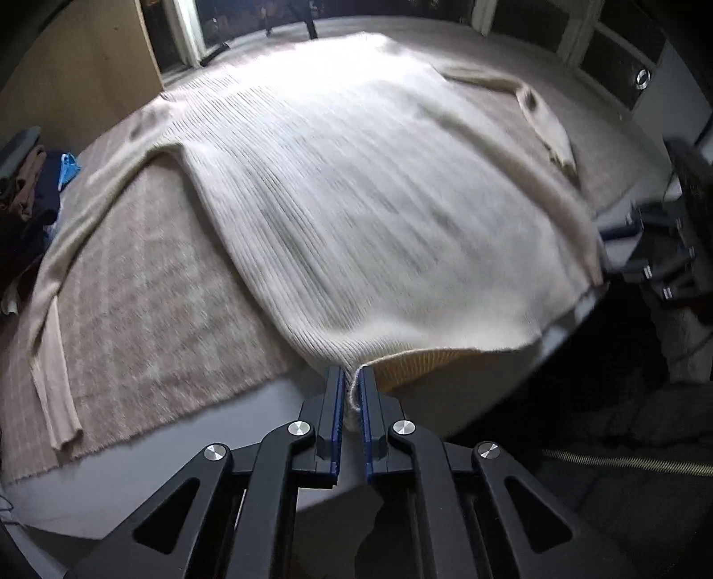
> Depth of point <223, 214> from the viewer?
In camera coordinates, point <223, 214> has a depth of 16.4 cm.
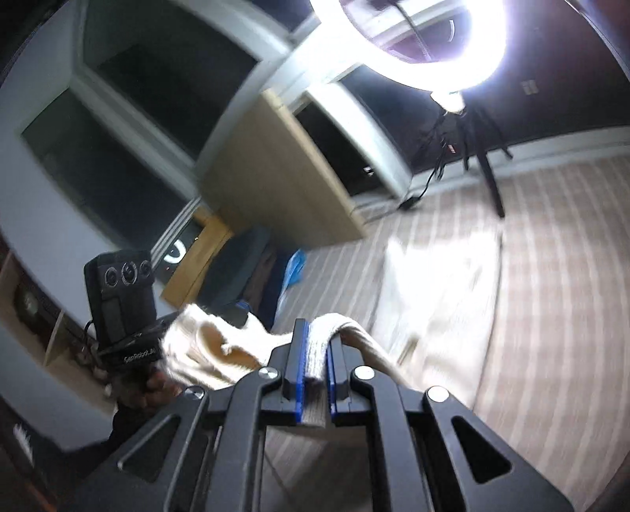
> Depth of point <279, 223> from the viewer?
In camera coordinates, point <279, 223> has a depth of 71.5 cm.
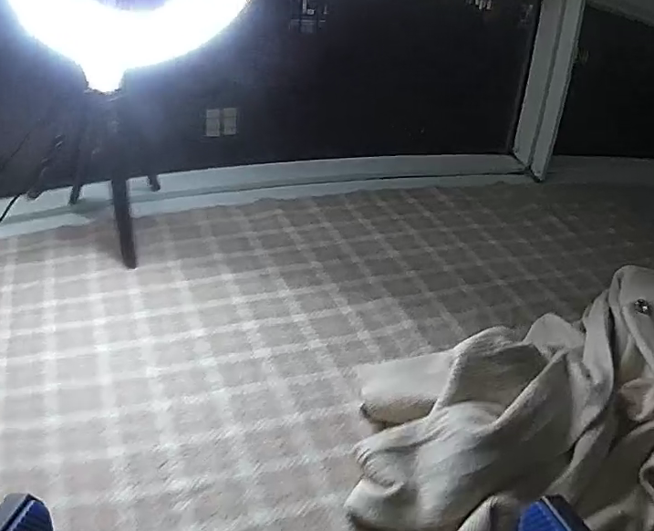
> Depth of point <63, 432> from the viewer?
In camera coordinates, point <63, 432> has a depth of 37.0 cm.
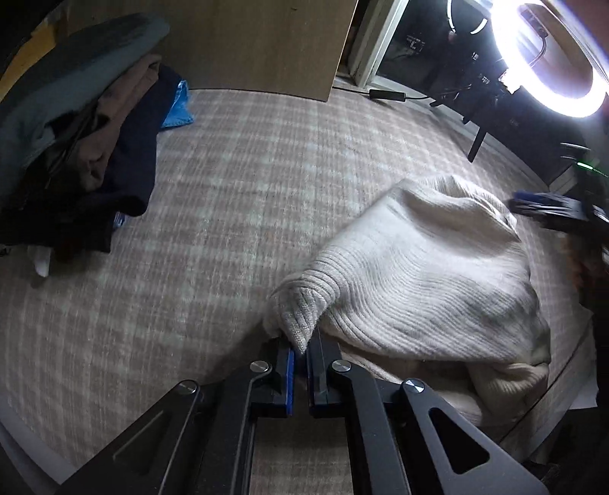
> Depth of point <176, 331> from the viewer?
In camera coordinates, point <176, 331> has a depth of 14.5 cm.
